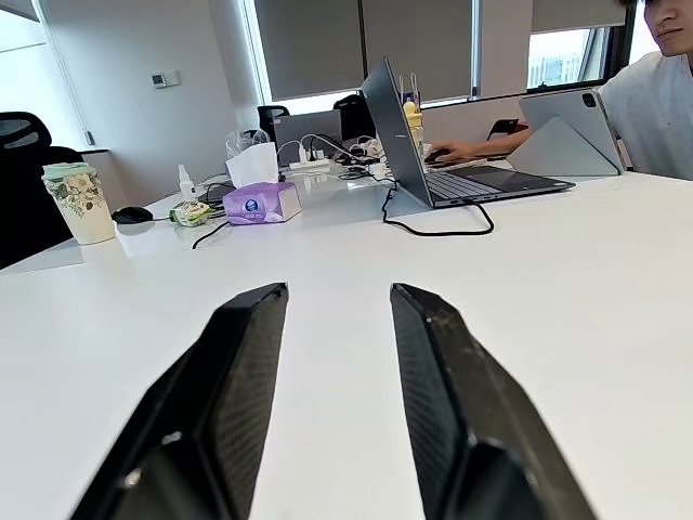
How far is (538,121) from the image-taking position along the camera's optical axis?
0.736 meters

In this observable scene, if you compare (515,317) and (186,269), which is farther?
(186,269)

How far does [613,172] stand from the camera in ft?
2.074

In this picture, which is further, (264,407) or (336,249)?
(336,249)

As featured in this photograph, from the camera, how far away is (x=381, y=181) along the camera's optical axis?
86.4cm

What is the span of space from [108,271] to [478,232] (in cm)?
52.9

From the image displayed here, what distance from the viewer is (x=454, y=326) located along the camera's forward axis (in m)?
0.069

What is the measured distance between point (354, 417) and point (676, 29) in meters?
0.950

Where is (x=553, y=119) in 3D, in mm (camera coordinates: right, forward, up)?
(424, 679, 327)

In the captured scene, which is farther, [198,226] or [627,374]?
[198,226]

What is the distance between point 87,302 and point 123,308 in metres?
0.066

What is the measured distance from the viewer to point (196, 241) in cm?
56.1

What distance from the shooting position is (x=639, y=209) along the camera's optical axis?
44.4cm

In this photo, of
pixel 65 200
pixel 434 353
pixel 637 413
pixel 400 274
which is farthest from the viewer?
pixel 65 200

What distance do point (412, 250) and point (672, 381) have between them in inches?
10.55

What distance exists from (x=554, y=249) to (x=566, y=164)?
432 millimetres

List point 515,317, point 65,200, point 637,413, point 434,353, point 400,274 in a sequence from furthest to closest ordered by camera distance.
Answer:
point 65,200
point 400,274
point 515,317
point 637,413
point 434,353

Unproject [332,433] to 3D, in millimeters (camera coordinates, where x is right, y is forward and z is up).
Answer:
(-9, 182, -86)

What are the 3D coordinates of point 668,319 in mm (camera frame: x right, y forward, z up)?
(230, 234, -30)

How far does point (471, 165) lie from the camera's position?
3.021ft

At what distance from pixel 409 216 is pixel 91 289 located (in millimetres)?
467

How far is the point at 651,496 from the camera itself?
0.431 ft

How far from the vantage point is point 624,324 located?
23.5 cm
